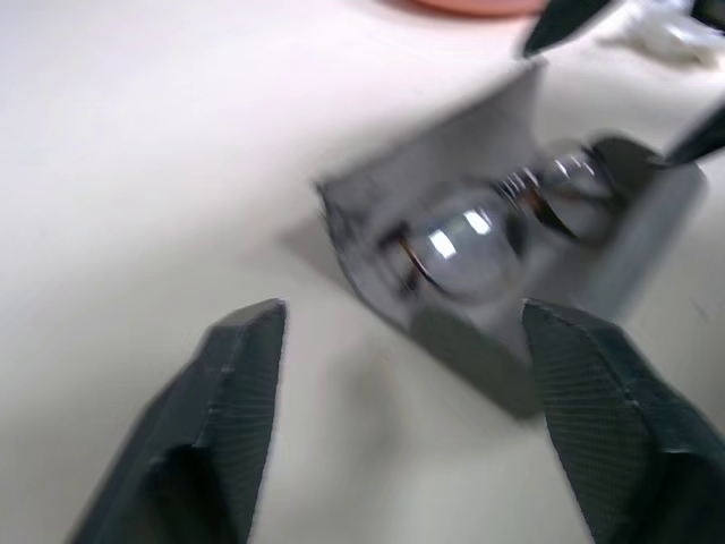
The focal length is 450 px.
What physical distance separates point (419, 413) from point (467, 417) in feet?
0.053

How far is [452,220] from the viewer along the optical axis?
18.7 cm

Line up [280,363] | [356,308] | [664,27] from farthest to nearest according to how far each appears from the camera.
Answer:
[664,27], [356,308], [280,363]

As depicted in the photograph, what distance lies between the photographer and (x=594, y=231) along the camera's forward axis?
7.77 inches

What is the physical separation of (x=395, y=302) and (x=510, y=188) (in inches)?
3.34

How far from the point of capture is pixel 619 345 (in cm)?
7.2

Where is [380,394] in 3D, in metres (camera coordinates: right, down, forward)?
(0.006, 0.042, 0.155)

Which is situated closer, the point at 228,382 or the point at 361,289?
the point at 228,382

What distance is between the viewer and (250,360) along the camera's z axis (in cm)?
7.6

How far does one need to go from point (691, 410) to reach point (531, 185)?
16.9 cm

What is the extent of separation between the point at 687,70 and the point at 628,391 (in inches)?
14.82

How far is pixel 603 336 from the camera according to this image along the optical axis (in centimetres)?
7.4

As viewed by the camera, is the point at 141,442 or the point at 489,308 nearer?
the point at 141,442

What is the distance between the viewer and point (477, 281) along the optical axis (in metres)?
0.180

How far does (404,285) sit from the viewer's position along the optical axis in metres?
0.180

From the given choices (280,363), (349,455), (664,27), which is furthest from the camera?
(664,27)

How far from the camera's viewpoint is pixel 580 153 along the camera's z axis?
0.726 ft

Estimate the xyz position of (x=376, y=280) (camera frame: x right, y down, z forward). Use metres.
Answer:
(0.006, 0.003, 0.182)

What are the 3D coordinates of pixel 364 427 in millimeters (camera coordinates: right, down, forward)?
(0, 50, 145)

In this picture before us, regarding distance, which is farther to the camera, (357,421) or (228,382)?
(357,421)

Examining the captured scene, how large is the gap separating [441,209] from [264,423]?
0.436 feet

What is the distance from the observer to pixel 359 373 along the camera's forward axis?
160mm
